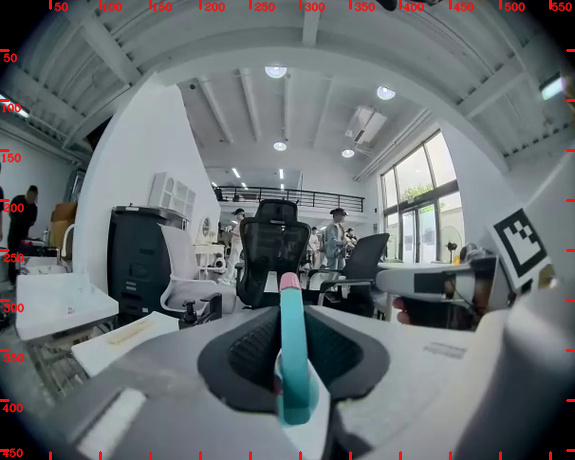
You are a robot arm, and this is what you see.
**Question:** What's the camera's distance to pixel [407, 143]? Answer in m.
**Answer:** 3.11 m

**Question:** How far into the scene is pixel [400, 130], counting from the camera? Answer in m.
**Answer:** 2.93 m

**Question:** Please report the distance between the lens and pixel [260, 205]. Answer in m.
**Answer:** 1.02 m

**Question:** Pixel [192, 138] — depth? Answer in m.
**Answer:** 2.61 m

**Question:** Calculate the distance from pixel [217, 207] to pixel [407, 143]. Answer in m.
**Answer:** 6.20 m

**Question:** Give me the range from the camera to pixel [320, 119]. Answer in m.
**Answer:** 4.30 m

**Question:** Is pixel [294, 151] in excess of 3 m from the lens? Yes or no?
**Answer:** yes

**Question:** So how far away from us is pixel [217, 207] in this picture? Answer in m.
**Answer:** 4.37 m

